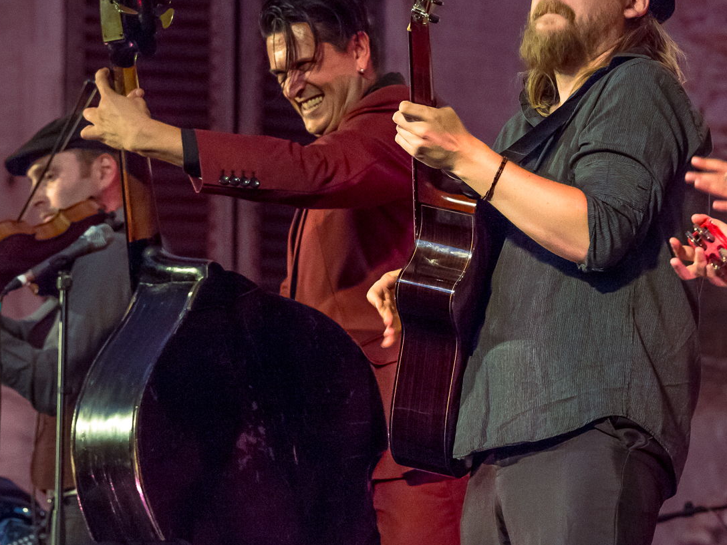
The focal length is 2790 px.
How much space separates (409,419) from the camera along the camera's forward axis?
4.93 meters

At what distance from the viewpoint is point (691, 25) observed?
13.0 m

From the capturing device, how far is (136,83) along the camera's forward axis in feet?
19.3

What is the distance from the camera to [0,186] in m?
11.6

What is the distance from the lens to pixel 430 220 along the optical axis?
501 cm

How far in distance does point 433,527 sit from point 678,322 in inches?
51.5

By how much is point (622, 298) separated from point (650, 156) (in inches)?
9.7

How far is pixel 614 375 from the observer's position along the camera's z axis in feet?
14.9

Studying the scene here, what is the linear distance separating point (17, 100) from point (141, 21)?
5731 mm

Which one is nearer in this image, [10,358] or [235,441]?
[235,441]

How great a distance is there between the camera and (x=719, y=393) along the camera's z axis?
12.6 meters

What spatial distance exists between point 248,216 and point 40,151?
8.41 feet

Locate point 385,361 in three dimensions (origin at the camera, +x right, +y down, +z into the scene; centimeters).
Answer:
(5, 20, 610)

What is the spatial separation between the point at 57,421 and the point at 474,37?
605cm

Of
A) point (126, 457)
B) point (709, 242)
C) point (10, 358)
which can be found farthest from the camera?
point (10, 358)

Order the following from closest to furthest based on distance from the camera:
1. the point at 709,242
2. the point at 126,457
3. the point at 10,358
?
the point at 709,242 < the point at 126,457 < the point at 10,358

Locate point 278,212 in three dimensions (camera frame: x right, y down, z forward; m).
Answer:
(-0.36, -0.25, 11.67)

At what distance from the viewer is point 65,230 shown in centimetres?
787

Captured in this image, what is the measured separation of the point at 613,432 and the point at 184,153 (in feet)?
4.44

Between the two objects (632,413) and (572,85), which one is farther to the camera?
(572,85)

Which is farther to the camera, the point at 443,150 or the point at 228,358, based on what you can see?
the point at 228,358

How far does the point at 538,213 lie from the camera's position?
453 cm

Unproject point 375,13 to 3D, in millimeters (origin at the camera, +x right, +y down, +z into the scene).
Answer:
(54, -1142, 12269)
